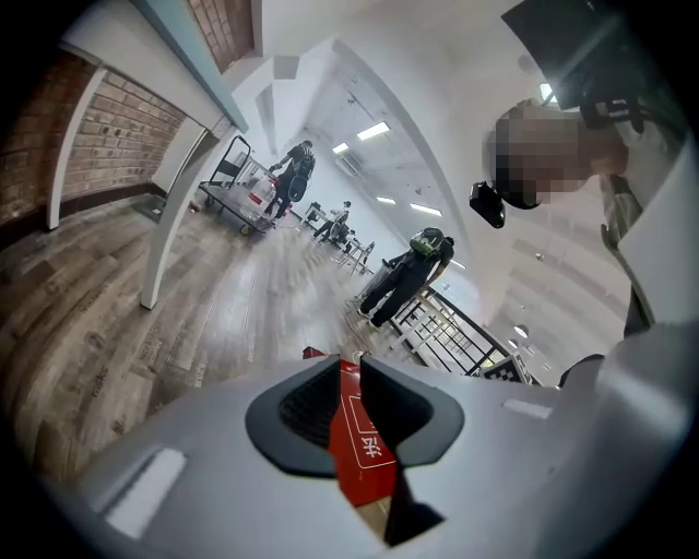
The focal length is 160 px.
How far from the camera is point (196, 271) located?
76.1 cm

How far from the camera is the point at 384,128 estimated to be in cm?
260.3

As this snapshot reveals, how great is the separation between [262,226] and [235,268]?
88.1 cm

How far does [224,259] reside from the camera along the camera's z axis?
3.471ft

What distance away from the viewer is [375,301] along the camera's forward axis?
7.351 feet

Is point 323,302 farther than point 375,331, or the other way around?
point 375,331

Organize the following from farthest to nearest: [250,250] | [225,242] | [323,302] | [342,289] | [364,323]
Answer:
[342,289] > [364,323] > [323,302] > [250,250] > [225,242]

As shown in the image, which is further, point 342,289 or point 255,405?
point 342,289

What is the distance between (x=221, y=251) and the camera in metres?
1.086

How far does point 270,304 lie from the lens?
1.077 metres

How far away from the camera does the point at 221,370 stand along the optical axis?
1.644 feet

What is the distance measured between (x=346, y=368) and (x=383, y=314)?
2029mm

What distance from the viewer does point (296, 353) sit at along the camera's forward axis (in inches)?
34.97

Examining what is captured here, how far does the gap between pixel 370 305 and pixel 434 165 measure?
2121 mm

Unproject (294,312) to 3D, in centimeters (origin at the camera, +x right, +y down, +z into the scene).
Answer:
(-41.6, 26.8, 121.0)

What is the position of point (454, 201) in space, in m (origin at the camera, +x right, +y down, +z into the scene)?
(1.647, -1.190, 2.178)

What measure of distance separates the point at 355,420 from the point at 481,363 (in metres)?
2.667

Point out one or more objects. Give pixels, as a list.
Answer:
- box [362,449]
